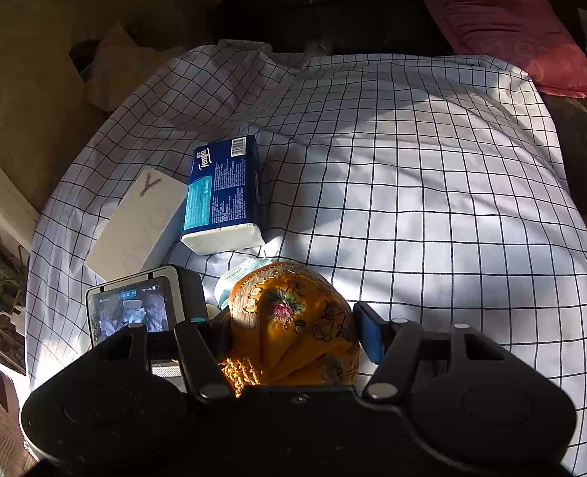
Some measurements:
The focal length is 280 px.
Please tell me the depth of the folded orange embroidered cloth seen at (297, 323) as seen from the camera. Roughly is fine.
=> Close to 4 inches.
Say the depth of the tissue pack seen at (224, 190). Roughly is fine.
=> It's roughly 14 inches from the lens.
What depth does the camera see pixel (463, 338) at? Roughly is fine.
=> 3 inches, roughly.
